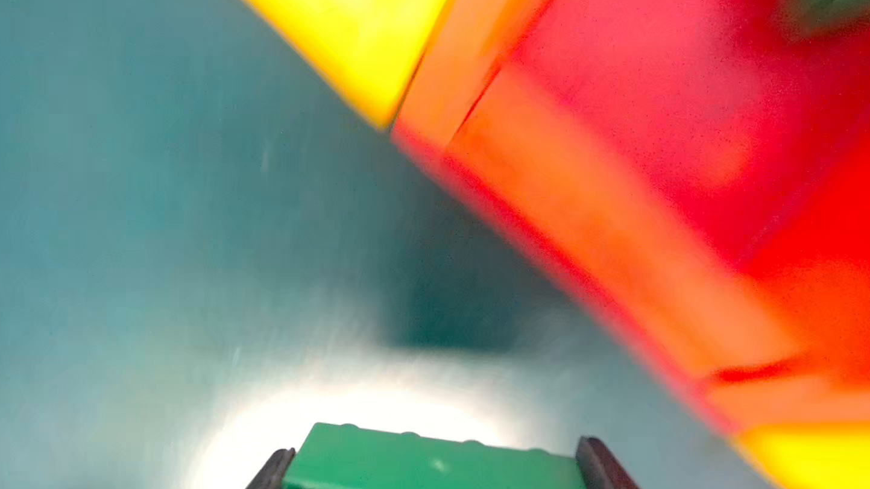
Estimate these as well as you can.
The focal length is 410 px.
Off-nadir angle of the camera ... 5 degrees
